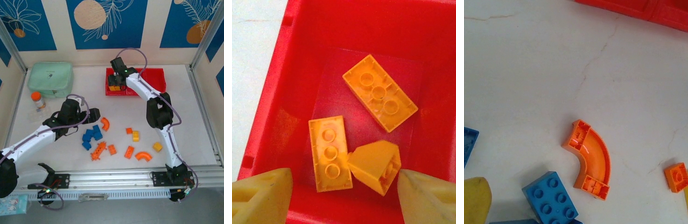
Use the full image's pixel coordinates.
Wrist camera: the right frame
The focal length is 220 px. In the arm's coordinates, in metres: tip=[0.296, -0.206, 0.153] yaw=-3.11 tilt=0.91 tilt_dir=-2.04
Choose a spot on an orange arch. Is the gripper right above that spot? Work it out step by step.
Orange arch: pixel (589, 159)
Where the gripper would land: (522, 183)
Offset right in the picture ≈ 0.067 m
Offset up in the picture ≈ 0.023 m
Picture right, in the arm's axes = (cos(yaw), sin(yaw)) = (cos(-3.11), sin(-3.11)) = (-1.000, -0.032)
Picture up, in the arm's axes = (-sin(yaw), cos(yaw)) = (0.032, -1.000)
Move = offset right · picture right + offset up · picture up = 0.067 · (-1.000, -0.032) + 0.023 · (0.032, -1.000) = (-0.066, -0.025) m
New position = tip + move = (0.296, -0.206) + (-0.066, -0.025) = (0.230, -0.231) m
Length of the move = √((-0.066)² + (-0.025)²) = 0.071 m
Lined up (within 0.02 m)? 0.071 ≥ 0.02, so no
